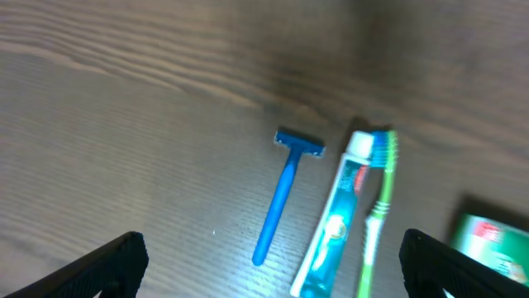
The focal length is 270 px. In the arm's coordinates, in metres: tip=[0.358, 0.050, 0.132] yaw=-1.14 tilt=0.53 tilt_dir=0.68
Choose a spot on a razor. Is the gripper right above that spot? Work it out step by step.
Razor: pixel (284, 199)
Going straight down, the gripper lands at: (286, 198)
Gap right in the picture ≈ -0.002 m
Gap up in the picture ≈ -0.001 m
Picture right, in the arm's axes = (cos(yaw), sin(yaw)) = (cos(-1.14), sin(-1.14)) = (0.418, -0.909)
Picture up, in the arm's axes = (-sin(yaw), cos(yaw)) = (0.909, 0.418)
Move = gap right · picture right + gap up · picture up = -0.002 · (0.418, -0.909) + (-0.001) · (0.909, 0.418) = (-0.002, 0.001) m
Goal = tip + move = (0.358, 0.050) + (-0.002, 0.001) = (0.356, 0.051) m
Length of the move = √((-0.002)² + 0.001²) = 0.002 m
Lined up (within 0.02 m)? 0.002 < 0.02, so yes
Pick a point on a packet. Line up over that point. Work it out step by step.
Packet: pixel (493, 242)
Going straight down, the gripper lands at: (286, 198)
Gap right in the picture ≈ 0.144 m
Gap up in the picture ≈ -0.024 m
Picture right, in the arm's axes = (cos(yaw), sin(yaw)) = (cos(-1.14), sin(-1.14)) = (0.418, -0.909)
Picture up, in the arm's axes = (-sin(yaw), cos(yaw)) = (0.909, 0.418)
Move = gap right · picture right + gap up · picture up = 0.144 · (0.418, -0.909) + (-0.024) · (0.909, 0.418) = (0.038, -0.141) m
Goal = tip + move = (0.358, 0.050) + (0.038, -0.141) = (0.396, -0.091) m
Length of the move = √(0.038² + (-0.141)²) = 0.146 m
Lined up to begin with (within 0.02 m)? 0.146 ≥ 0.02, so no
